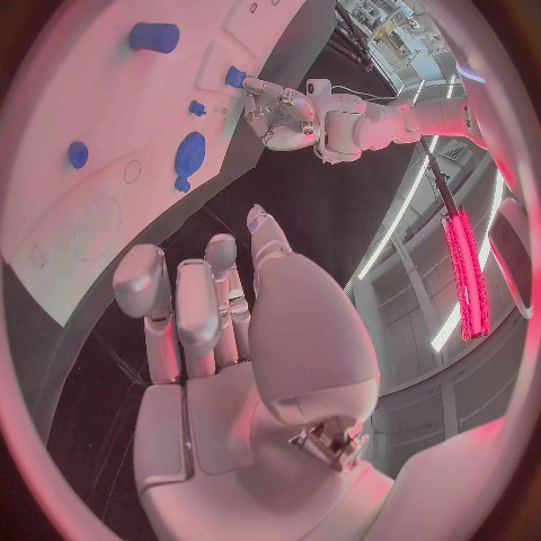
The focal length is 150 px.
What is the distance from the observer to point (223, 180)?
44.5cm

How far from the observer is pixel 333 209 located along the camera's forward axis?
1027mm

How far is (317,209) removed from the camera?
1.029 meters

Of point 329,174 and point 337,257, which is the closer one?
point 329,174

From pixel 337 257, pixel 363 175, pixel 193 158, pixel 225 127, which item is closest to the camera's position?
pixel 193 158

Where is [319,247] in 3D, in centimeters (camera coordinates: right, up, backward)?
(43.0, 14.5, -115.6)

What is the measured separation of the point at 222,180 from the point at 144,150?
0.342 meters

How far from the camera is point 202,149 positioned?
0.200 m

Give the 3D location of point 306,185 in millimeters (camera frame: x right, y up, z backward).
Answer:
(279, 467, -960)

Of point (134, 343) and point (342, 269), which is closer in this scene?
point (134, 343)

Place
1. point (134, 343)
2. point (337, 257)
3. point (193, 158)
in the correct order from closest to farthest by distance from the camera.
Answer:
point (193, 158) < point (134, 343) < point (337, 257)

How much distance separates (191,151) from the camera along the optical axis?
0.595ft

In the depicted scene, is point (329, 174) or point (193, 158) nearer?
point (193, 158)

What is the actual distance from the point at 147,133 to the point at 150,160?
0.033 meters

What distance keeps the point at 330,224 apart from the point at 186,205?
1.043m

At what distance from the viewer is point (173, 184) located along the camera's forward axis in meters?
0.207

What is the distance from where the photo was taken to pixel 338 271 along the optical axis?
1254mm

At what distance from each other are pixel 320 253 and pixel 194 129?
3.756ft

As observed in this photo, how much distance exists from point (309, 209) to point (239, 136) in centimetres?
79.3

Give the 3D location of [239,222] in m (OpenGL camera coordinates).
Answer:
(-0.167, 0.246, -0.951)

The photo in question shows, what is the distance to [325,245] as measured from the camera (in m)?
1.149

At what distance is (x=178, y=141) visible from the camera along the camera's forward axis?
0.525ft

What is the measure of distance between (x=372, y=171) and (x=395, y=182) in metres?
0.280
